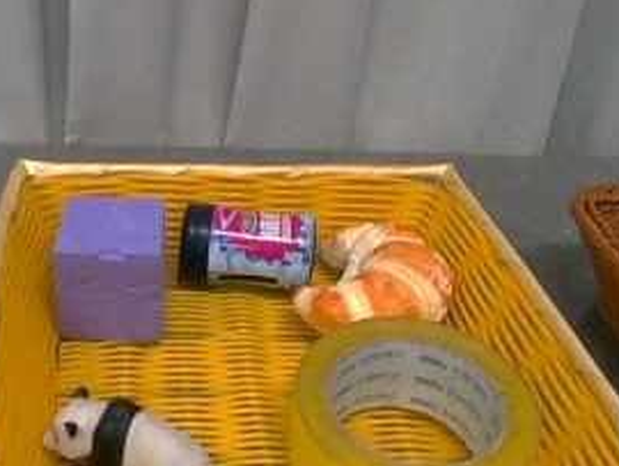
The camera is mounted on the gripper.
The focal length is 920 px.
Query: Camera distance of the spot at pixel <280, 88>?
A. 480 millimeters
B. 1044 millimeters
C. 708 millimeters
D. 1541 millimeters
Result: C.
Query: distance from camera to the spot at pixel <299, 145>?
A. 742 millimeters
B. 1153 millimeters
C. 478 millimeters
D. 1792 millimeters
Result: A.
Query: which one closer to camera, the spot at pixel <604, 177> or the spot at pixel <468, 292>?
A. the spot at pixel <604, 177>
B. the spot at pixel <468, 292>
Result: B.
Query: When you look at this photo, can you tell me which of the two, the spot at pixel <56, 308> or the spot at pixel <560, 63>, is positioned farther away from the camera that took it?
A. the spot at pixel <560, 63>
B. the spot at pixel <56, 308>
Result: A.
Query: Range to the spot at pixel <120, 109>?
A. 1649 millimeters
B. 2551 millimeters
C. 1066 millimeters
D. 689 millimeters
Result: D.
